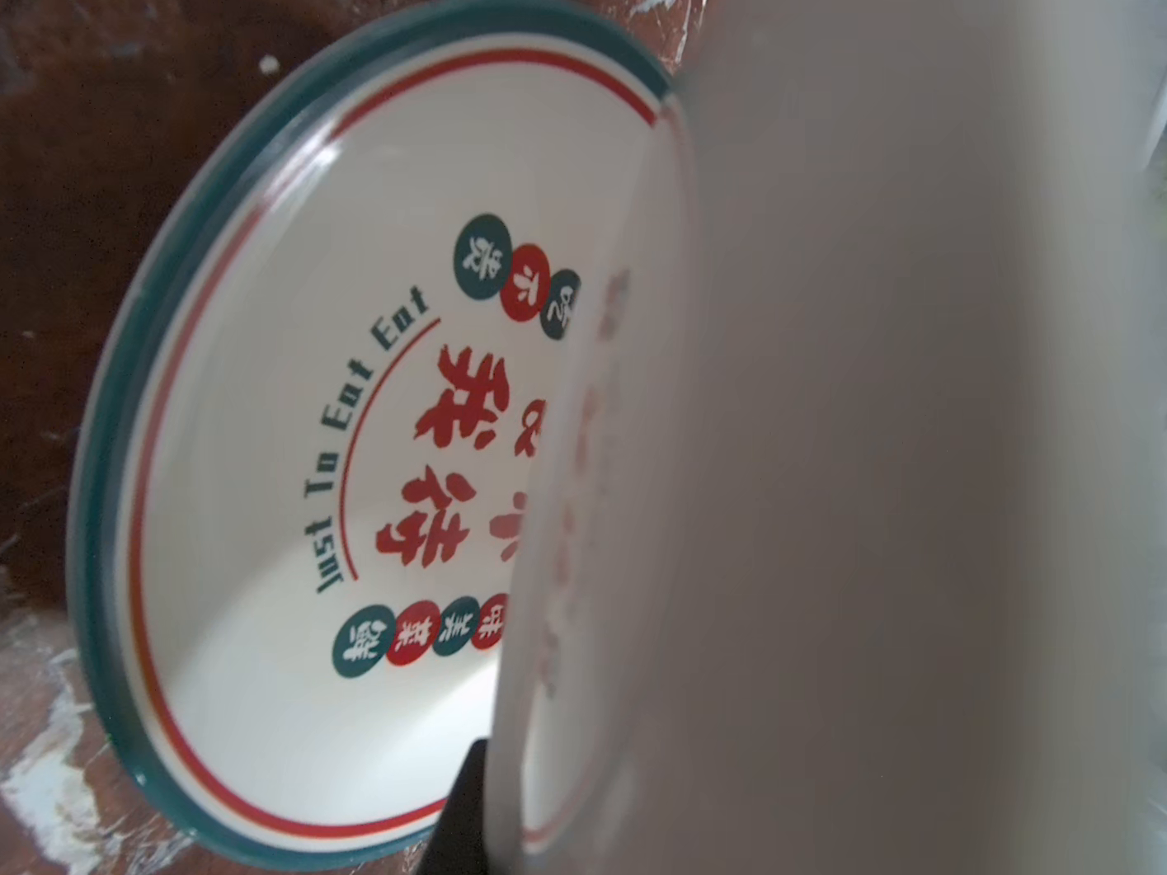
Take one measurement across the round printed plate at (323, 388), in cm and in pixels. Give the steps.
Physical size: about 14.9 cm
Edges: (210, 845), (446, 2)
Size in pixels = sqrt((446 - 210)^2 + (845 - 2)^2) = 875 px
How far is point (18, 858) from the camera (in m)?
0.10
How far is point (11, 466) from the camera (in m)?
0.09
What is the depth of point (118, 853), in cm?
11.9
